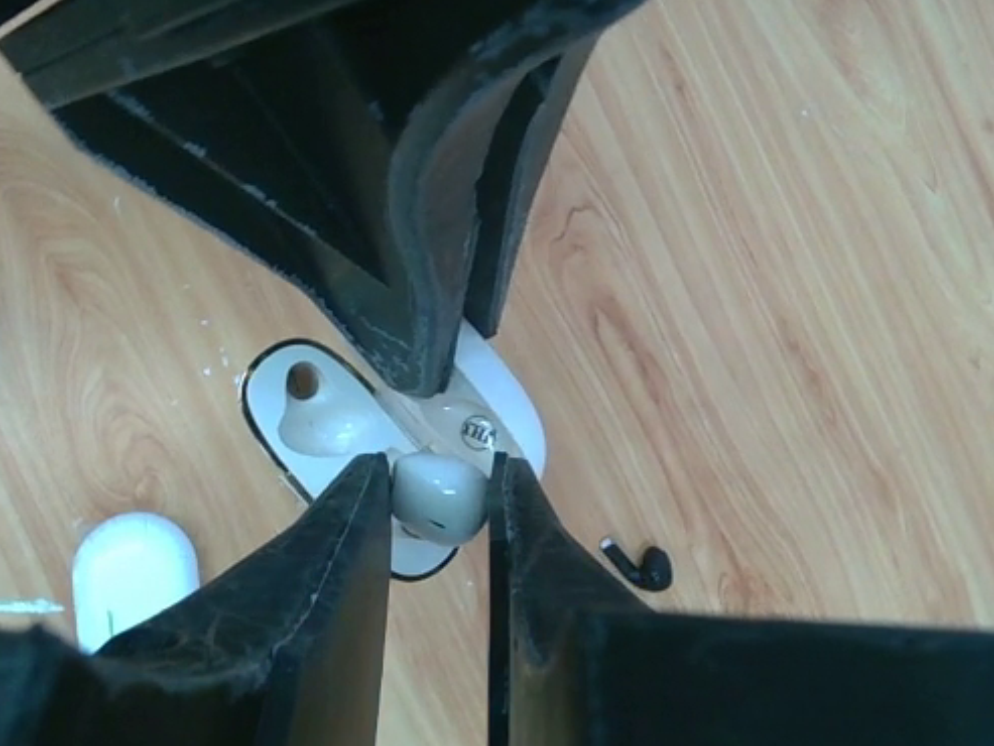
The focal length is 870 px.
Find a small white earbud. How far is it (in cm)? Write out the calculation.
Position in the image: (436, 480)
Edges: (391, 494), (485, 503)
Apparent size = sqrt((485 - 391)^2 + (503 - 494)^2) = 94 px
Actual size ≈ 1.4 cm
Depth = focal length * actual size / apparent size = 870 * 1.4 / 94 = 13.0 cm
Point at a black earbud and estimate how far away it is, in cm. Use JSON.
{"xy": [656, 565], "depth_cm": 35.1}
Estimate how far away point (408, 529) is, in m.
0.107
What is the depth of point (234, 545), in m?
0.314
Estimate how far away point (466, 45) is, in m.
0.065
